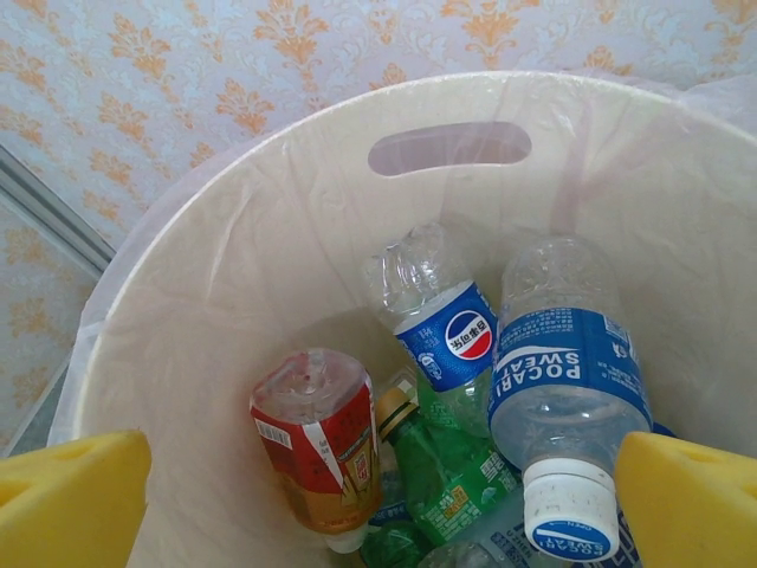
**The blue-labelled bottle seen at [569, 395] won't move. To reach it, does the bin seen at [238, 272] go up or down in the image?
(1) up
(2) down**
(2)

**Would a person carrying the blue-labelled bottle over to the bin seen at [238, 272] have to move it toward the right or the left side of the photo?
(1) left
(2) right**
(1)

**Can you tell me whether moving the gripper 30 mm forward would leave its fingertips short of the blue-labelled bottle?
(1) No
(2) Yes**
(2)

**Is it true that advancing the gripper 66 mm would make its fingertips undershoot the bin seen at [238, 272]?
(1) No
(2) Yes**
(2)

